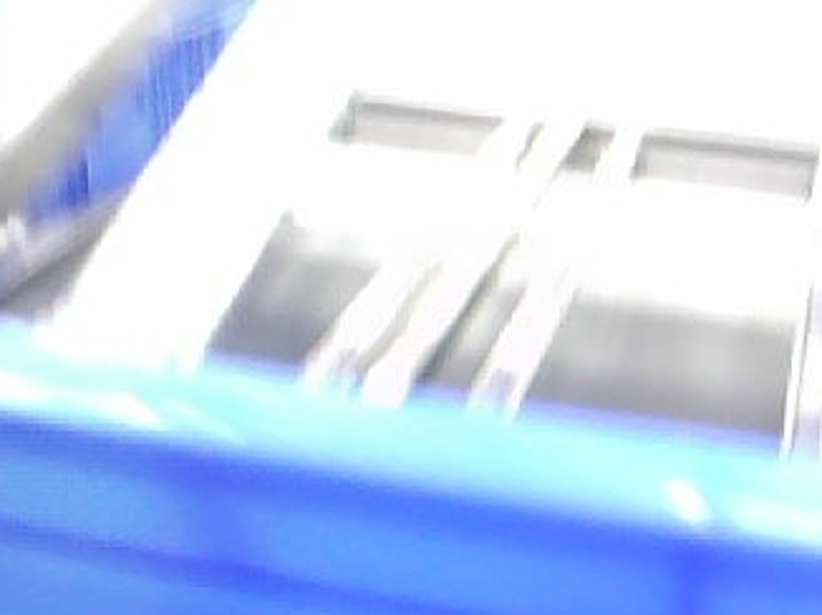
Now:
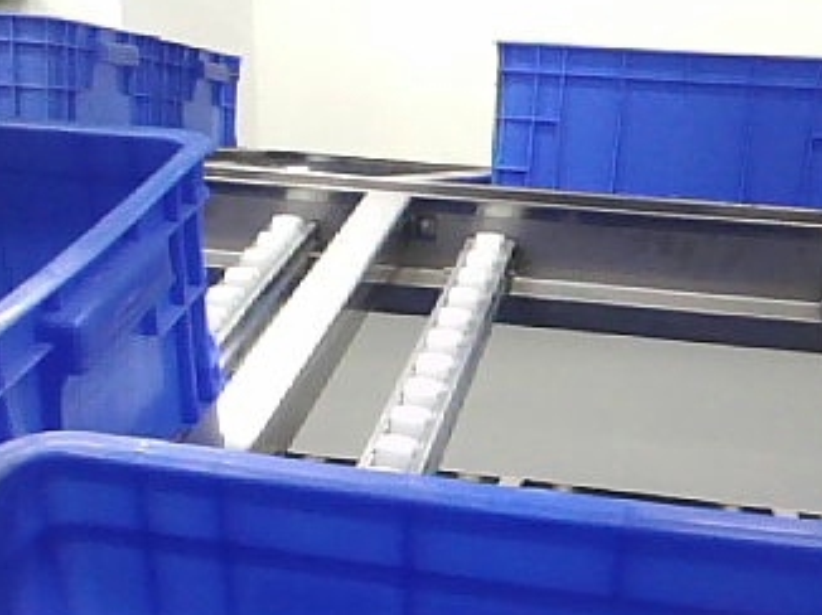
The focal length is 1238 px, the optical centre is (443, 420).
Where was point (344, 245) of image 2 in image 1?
out of view
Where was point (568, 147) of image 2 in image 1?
out of view
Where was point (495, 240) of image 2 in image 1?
out of view
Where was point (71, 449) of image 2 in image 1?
out of view
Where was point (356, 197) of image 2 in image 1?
out of view
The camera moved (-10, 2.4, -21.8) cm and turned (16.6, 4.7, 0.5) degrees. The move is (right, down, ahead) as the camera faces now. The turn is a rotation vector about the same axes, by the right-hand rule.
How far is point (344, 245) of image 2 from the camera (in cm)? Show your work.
Match in image 1: out of view, so can't triangulate
Depth ~ 97.8 cm
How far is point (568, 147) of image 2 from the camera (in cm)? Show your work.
Match in image 1: out of view, so can't triangulate
Depth ~ 141.5 cm
